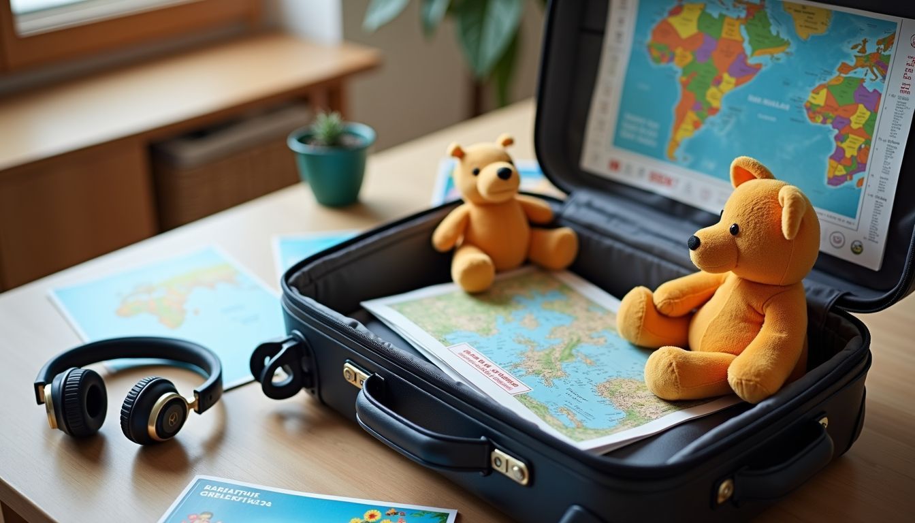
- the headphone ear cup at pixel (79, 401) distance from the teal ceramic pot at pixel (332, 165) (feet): 2
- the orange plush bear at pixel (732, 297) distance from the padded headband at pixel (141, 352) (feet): 2
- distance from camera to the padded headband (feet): 4
